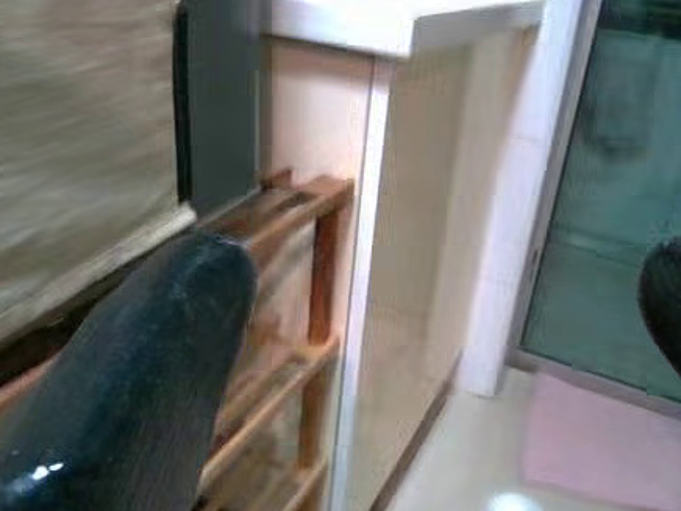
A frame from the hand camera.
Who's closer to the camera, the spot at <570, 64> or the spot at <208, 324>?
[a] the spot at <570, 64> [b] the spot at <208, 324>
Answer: b
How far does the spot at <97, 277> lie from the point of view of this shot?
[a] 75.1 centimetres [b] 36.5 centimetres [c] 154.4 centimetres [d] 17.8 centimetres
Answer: b
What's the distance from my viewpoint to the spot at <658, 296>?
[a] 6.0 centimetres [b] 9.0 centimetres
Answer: b
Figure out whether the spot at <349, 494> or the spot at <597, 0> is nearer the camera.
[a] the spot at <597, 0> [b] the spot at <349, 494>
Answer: b
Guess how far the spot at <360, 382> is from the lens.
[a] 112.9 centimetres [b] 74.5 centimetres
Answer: b
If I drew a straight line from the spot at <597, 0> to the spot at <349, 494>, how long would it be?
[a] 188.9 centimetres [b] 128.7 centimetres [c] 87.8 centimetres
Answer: c
